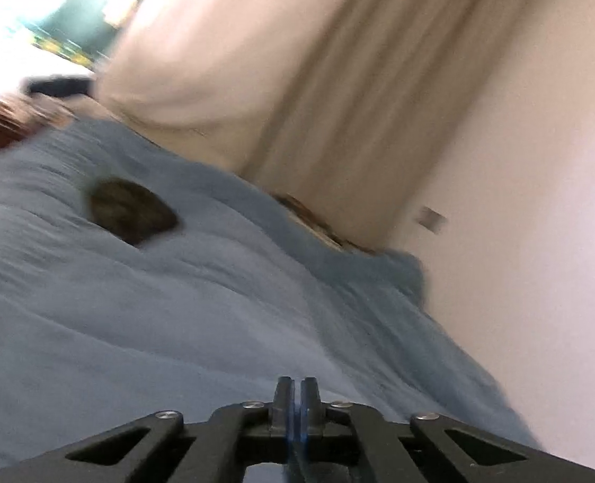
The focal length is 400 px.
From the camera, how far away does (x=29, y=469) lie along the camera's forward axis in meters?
0.054

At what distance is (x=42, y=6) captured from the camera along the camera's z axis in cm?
140.8

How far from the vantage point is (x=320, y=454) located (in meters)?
0.089

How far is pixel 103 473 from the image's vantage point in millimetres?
58

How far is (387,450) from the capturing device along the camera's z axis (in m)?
0.072

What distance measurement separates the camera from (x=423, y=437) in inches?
3.08

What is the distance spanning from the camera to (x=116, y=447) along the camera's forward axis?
73mm

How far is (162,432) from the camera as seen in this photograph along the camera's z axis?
7.8 centimetres
